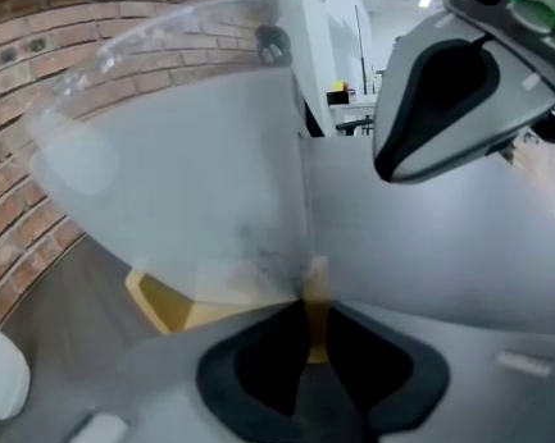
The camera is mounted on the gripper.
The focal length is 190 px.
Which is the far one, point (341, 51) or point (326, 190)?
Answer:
The more distant is point (341, 51).
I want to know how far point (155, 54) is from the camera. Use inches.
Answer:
I'd estimate 16.2 inches.
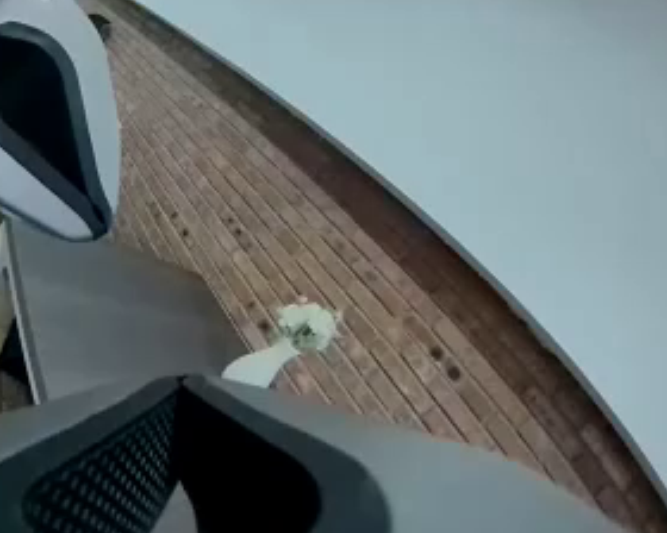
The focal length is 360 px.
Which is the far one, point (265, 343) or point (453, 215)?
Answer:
The more distant is point (265, 343).
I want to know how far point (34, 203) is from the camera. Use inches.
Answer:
I'd estimate 3.8 inches.
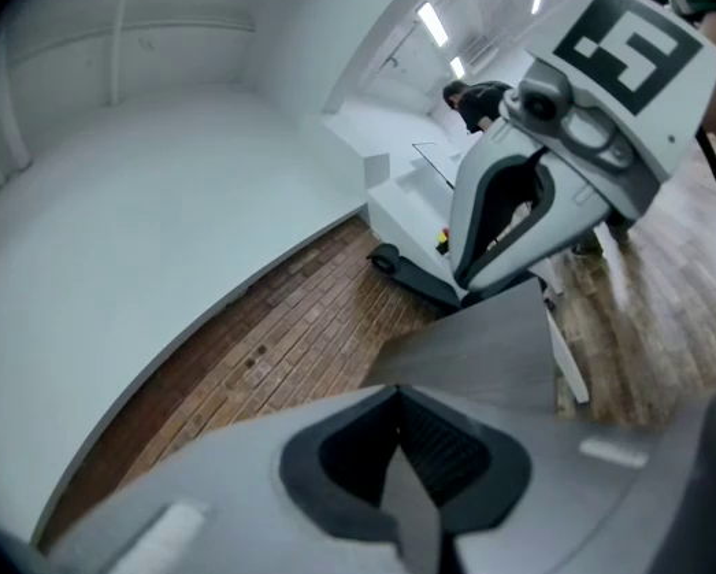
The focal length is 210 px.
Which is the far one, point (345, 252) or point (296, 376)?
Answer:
The more distant is point (345, 252).
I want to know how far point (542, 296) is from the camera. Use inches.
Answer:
I'd estimate 17.0 inches.
